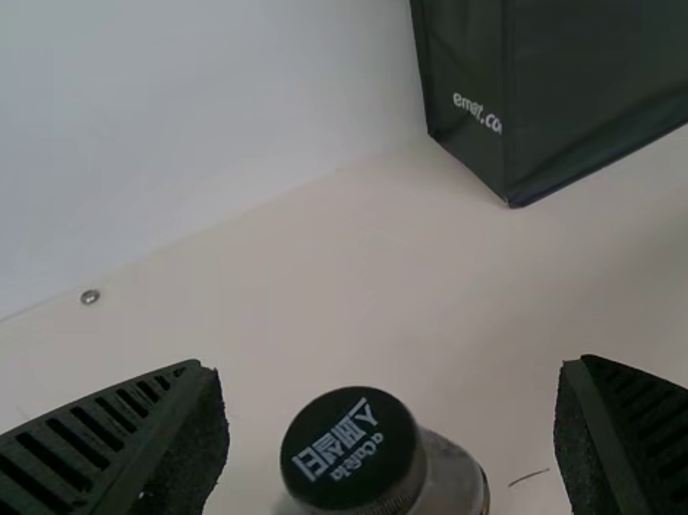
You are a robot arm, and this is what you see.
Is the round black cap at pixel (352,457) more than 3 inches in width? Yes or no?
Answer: No
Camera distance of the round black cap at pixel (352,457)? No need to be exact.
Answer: 6 inches
